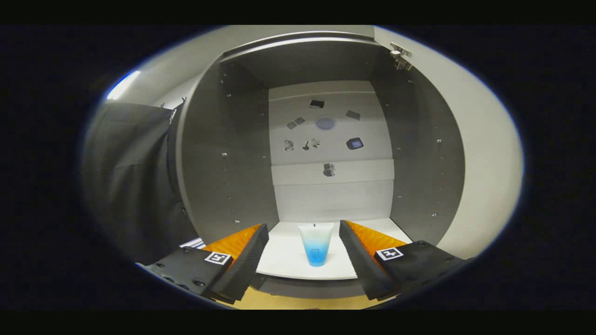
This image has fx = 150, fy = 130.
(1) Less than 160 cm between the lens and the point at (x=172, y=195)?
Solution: yes
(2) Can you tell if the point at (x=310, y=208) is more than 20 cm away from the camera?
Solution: yes
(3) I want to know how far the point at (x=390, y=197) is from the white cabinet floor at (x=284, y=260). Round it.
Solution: I'd say 39 cm.
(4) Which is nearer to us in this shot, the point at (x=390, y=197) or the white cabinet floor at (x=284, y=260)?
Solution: The white cabinet floor at (x=284, y=260) is closest.
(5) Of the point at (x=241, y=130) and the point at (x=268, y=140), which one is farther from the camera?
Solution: Looks like the point at (x=268, y=140).
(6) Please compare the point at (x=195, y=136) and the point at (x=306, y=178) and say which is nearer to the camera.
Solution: The point at (x=195, y=136) is nearer.
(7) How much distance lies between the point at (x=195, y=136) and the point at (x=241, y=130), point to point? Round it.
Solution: Around 16 cm, point to point.
